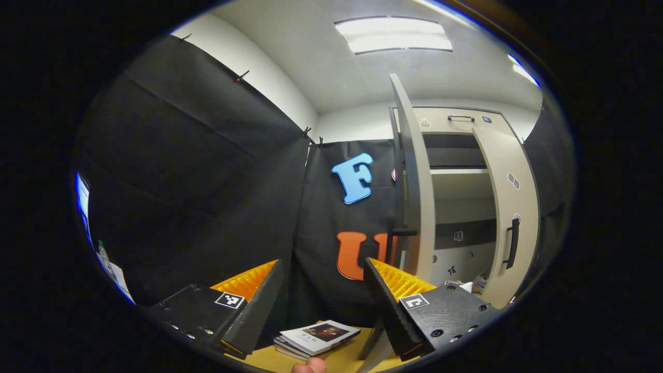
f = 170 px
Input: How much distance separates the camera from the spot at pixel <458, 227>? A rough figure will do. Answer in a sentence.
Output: From the look of it, the spot at pixel <458, 227> is 55 centimetres from the camera.
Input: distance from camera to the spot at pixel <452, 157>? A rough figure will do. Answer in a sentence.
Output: The spot at pixel <452, 157> lies at roughly 61 centimetres from the camera.
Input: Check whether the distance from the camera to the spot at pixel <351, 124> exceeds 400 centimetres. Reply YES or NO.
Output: NO
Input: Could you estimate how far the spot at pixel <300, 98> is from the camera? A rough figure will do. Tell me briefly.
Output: The spot at pixel <300, 98> sits 168 centimetres from the camera.
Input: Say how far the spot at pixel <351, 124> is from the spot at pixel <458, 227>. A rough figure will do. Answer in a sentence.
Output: The estimated distance from the spot at pixel <458, 227> to the spot at pixel <351, 124> is 172 centimetres.
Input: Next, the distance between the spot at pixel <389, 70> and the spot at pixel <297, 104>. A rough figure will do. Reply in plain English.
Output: Straight-line distance, the spot at pixel <389, 70> to the spot at pixel <297, 104>: 114 centimetres.
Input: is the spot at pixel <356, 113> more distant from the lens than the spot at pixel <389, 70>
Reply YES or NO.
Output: YES
